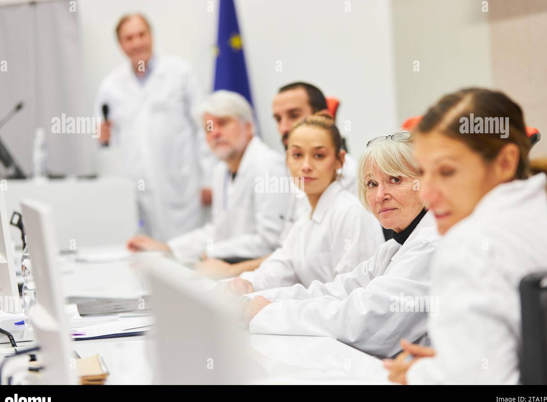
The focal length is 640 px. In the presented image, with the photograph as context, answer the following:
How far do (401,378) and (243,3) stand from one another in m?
3.86

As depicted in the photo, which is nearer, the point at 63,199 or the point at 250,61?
the point at 63,199

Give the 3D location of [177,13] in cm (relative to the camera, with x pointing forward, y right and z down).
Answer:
(474, -71, -139)

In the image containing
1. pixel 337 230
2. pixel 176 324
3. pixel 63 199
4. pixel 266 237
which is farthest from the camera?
pixel 63 199

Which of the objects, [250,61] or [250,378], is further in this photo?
[250,61]

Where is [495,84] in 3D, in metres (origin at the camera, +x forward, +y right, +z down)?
(3.10, 1.08, -0.57)

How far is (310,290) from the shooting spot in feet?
5.88

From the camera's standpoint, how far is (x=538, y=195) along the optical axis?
1.08 m

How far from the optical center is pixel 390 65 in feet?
13.8

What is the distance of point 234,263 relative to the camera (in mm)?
2538

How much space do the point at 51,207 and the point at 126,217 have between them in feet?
1.43

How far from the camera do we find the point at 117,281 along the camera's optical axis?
2388 millimetres

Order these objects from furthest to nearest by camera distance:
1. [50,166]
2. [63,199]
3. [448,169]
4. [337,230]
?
1. [50,166]
2. [63,199]
3. [337,230]
4. [448,169]

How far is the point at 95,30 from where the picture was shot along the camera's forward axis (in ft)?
15.6

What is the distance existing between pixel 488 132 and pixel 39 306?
2.87 ft

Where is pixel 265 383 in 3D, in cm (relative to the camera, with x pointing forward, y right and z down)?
(124, -2, 36)

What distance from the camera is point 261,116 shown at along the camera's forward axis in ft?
15.1

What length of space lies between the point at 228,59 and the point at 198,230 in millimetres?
1632

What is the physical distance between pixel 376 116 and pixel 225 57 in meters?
1.15

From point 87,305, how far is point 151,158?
2.51m

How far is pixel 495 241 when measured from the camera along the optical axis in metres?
1.02

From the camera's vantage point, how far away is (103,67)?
476 centimetres

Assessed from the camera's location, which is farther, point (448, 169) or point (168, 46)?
point (168, 46)
